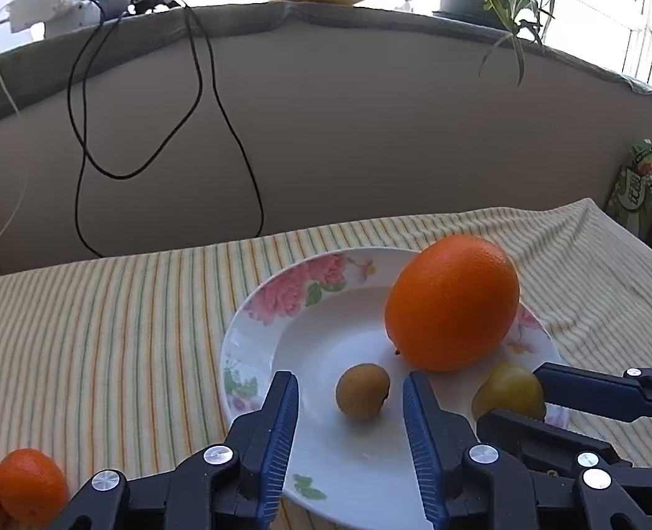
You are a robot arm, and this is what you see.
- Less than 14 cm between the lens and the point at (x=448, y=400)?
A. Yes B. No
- B.
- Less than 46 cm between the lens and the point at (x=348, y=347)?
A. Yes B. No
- A.
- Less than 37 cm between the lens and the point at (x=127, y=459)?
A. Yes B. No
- A.
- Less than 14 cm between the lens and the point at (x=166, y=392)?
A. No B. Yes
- A.
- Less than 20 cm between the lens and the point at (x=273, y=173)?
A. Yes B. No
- B.
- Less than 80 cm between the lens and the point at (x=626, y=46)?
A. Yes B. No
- B.
